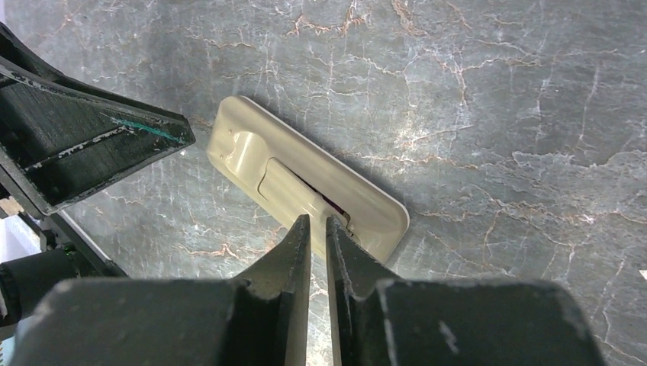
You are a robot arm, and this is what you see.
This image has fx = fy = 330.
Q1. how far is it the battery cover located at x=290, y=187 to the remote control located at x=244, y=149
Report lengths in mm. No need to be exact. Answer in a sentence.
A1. In the real scene, the battery cover located at x=290, y=187 and the remote control located at x=244, y=149 are separated by 38 millimetres, point to point.

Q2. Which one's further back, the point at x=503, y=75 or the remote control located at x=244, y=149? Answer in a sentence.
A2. As for the point at x=503, y=75 and the remote control located at x=244, y=149, the farther away is the remote control located at x=244, y=149.

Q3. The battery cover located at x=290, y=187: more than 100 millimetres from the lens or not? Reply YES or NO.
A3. YES

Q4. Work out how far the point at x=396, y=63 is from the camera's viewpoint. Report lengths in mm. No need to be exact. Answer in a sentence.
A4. By my estimate, the point at x=396, y=63 is 156 millimetres from the camera.

